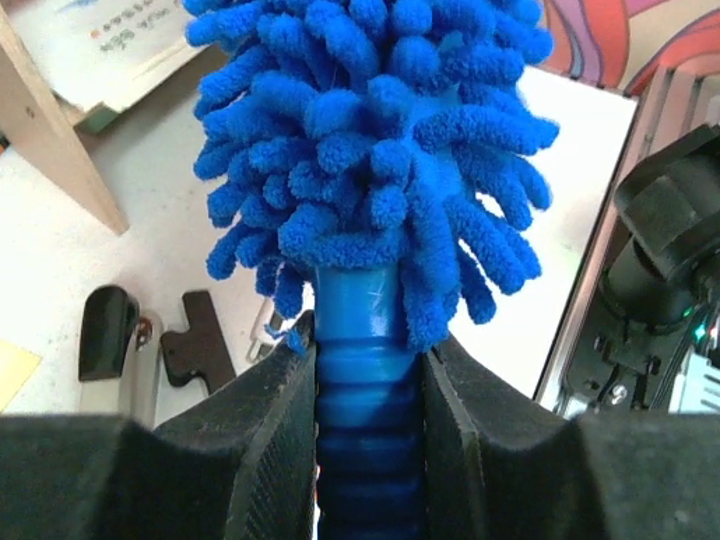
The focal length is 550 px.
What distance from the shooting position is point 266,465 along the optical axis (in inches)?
2.45

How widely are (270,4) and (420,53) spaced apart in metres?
0.040

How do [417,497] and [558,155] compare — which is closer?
[417,497]

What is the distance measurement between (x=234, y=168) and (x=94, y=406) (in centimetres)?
26.8

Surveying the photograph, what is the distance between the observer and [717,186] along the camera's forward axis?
29.4 cm

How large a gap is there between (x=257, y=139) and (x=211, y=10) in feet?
0.148

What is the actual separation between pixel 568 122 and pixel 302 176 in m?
0.492

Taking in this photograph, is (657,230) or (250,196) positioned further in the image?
(657,230)

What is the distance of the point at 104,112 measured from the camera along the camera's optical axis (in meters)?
0.510

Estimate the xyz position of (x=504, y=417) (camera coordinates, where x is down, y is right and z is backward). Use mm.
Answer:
(21, 21, -79)

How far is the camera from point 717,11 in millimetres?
515

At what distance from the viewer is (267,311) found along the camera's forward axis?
1.365 feet

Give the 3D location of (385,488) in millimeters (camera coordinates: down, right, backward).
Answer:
(44, 5, -112)

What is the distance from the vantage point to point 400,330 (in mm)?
116

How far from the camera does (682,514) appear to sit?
0.031 m

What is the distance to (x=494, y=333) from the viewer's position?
408 mm

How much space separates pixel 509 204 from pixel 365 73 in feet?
0.135

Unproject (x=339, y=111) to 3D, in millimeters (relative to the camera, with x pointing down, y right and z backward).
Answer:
(-30, -4, -103)

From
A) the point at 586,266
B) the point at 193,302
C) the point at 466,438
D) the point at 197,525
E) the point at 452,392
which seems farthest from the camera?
the point at 586,266

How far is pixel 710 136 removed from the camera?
0.983ft

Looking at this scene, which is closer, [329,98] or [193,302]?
[329,98]

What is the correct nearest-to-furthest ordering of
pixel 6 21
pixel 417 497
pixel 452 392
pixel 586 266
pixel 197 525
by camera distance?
1. pixel 197 525
2. pixel 452 392
3. pixel 417 497
4. pixel 6 21
5. pixel 586 266

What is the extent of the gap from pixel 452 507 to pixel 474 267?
2.13 inches
